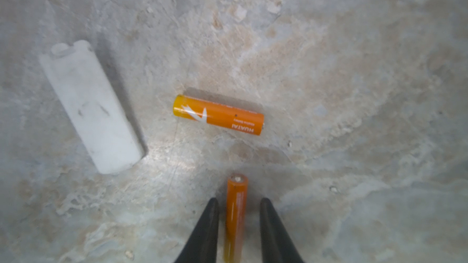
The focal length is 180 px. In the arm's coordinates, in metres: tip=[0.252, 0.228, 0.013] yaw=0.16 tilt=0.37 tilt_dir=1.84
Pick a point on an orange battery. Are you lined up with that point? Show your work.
Orange battery: at (207, 112)
Where the gripper would land: (236, 208)
Error right in the image ≈ -0.013 m
Error up in the image ≈ 0.050 m
Image right, in the arm's axes = (cos(yaw), sin(yaw)) = (cos(0.16), sin(0.16)) = (0.987, 0.159)
Image up, in the arm's axes = (-sin(yaw), cos(yaw)) = (-0.159, 0.987)
Move = error right * image right + error up * image up = -0.013 * (0.987, 0.159) + 0.050 * (-0.159, 0.987) = (-0.021, 0.047) m
Goal = tip + move = (0.252, 0.228) + (-0.021, 0.047) = (0.231, 0.275) m
Distance to move = sqrt((-0.021)^2 + 0.047^2) = 0.051 m
Lined up (within 0.02 m)? 0.051 >= 0.02, so no
